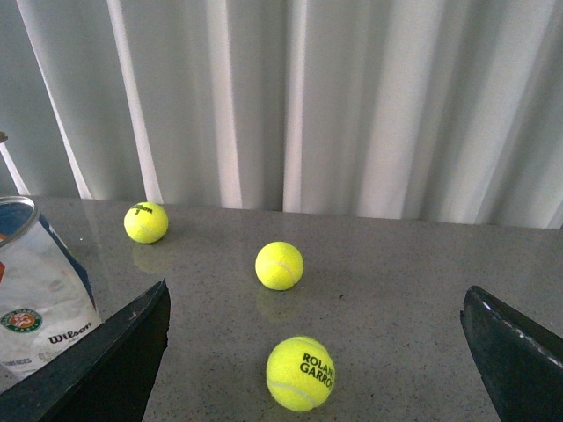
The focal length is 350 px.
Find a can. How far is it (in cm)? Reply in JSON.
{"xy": [47, 305], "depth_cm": 27.5}
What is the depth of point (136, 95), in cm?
58.4
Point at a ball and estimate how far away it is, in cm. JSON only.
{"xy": [300, 367], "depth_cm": 32.0}
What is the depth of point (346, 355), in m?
0.408
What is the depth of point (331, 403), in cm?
35.6
